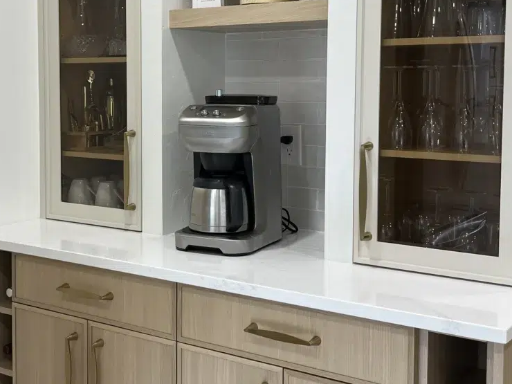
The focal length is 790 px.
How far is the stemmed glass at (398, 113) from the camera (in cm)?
204.7
